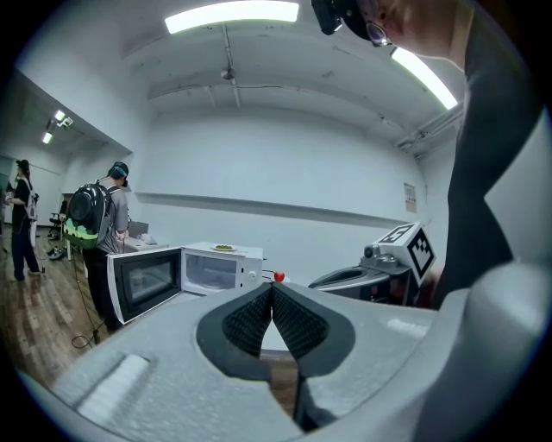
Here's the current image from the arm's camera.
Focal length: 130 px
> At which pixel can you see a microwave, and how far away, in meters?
<220, 268>, 0.85 meters
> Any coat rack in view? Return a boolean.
false
